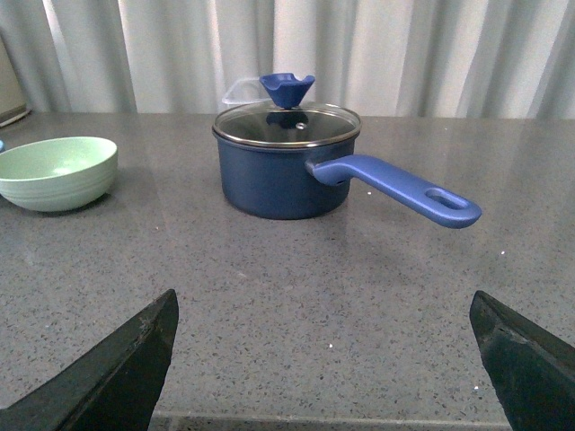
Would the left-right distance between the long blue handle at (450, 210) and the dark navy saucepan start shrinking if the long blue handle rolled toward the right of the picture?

no

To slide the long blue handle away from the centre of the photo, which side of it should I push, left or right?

left

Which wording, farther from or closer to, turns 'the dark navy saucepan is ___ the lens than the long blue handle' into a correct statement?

farther from

